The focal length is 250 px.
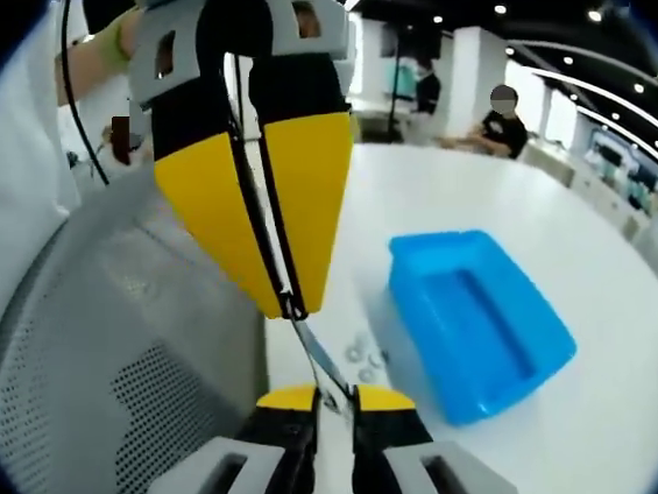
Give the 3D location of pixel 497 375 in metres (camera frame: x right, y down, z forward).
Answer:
(0.145, 0.108, 0.153)

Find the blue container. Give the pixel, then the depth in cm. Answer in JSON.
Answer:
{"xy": [415, 316], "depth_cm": 18.6}

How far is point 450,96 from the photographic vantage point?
2977mm

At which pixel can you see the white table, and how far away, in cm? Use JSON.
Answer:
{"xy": [517, 198], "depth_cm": 46.7}

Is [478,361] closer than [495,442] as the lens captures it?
No

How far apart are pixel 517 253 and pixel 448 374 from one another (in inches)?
10.60

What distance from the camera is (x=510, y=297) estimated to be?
0.626 feet

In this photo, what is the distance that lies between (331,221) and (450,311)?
0.683 feet

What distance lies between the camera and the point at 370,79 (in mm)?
3163

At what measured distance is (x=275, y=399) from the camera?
0.263 feet

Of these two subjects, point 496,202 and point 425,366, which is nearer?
point 425,366

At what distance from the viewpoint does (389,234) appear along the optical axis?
32.0cm

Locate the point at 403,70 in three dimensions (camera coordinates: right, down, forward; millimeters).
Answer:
(537, -1324, 1430)

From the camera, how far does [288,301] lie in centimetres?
6.0

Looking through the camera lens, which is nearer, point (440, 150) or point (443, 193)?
point (443, 193)

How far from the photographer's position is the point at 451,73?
2768 millimetres

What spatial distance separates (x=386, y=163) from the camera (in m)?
0.573

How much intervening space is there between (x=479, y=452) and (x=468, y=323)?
12.4 cm

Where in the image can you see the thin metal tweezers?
(313, 355)

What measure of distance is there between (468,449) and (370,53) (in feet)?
13.886
